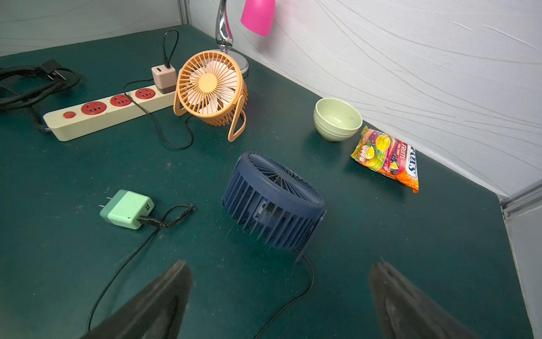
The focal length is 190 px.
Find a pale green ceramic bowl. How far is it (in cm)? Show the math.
Position in the image: (337, 119)
Opposite edges: (313, 114), (360, 127)
Apparent size = sqrt((360 - 313)**2 + (127 - 114)**2) = 49 px
Physical size ~ 12.3 cm
Depth = focal length * physical size / apparent size = 190 * 12.3 / 49 = 47.7 cm
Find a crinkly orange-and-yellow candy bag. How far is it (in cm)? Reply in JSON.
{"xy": [387, 160], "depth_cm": 42.6}
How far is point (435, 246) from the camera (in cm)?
36.1
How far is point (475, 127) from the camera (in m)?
0.46
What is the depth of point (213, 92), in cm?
37.4
